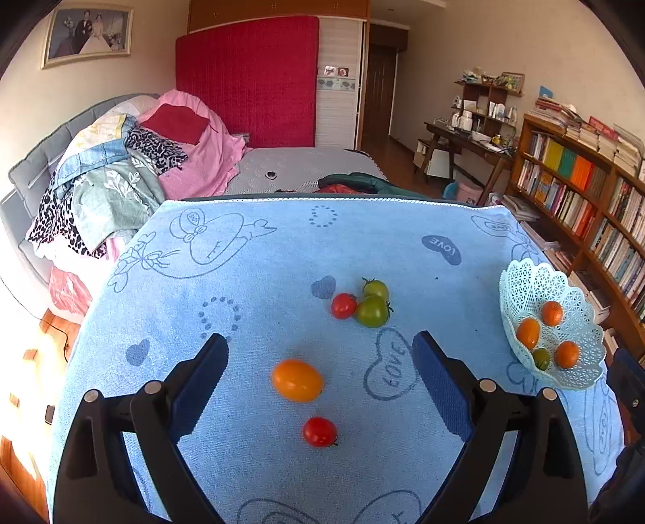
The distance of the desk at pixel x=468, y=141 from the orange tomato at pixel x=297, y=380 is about 2071 millimeters.
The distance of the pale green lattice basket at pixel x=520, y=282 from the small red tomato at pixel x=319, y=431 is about 334 millimeters.
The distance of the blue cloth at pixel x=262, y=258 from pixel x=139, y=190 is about 734 millimeters.
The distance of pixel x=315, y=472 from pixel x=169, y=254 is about 331 millimeters.
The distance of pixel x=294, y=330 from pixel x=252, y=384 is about 73 millimeters.
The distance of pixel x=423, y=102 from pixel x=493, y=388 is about 4196 millimeters.
